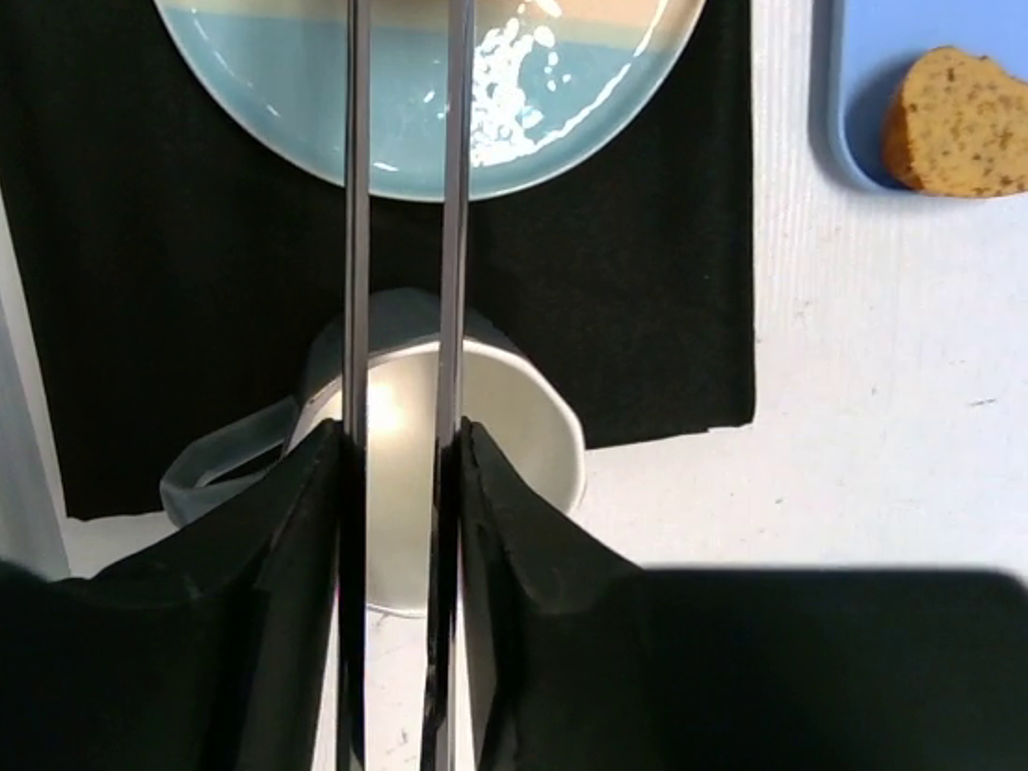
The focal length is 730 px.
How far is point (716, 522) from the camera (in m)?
0.346
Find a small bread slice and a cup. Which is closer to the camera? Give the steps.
Small bread slice: pixel (956, 130), depth ≈ 29.0 cm
Cup: pixel (510, 396), depth ≈ 19.4 cm
Comparison: 19.4 < 29.0
Closer to the camera: cup
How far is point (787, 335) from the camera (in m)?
0.330
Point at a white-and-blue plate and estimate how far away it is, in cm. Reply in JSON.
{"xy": [575, 52], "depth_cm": 27.3}
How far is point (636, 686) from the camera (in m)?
0.034
